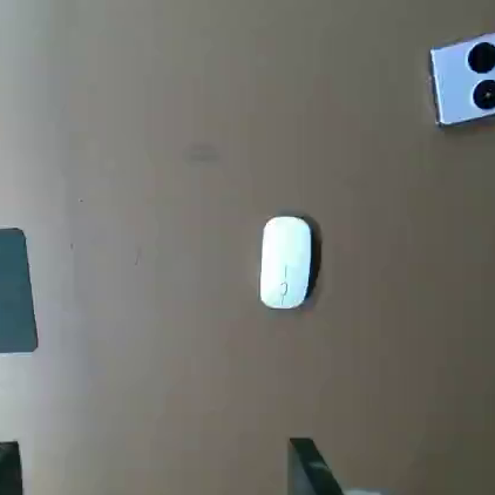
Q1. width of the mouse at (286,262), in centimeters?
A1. Around 6 cm

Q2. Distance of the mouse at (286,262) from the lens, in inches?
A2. Around 21 in

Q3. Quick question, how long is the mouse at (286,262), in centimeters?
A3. Around 11 cm

